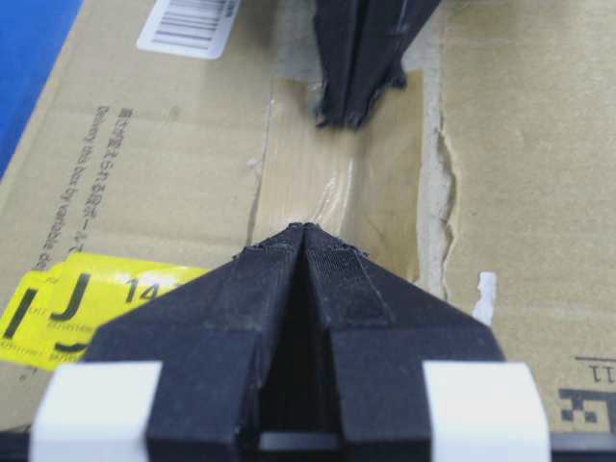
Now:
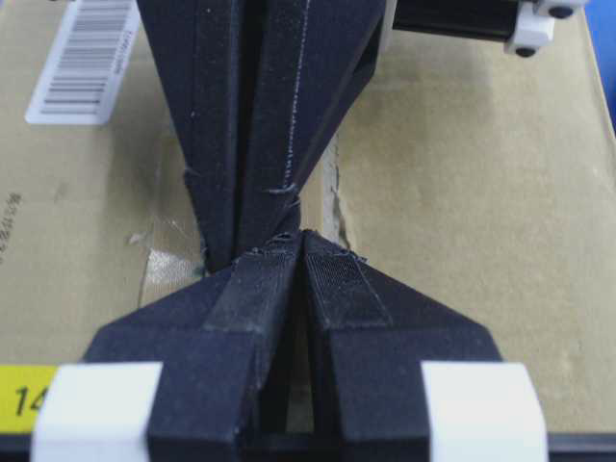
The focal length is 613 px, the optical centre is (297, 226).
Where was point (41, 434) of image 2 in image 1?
on the gripper
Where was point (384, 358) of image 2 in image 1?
on the gripper
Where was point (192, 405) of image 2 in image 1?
on the gripper
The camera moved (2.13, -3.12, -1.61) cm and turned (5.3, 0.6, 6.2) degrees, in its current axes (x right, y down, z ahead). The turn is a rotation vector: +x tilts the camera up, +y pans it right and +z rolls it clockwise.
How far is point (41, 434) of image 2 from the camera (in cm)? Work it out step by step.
Match in image 1: it moves with the camera, so can't triangulate
Depth by eye ~ 6.0 cm
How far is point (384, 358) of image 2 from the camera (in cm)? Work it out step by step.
Match in image 1: it moves with the camera, so can't triangulate
Depth by eye ~ 6.9 cm
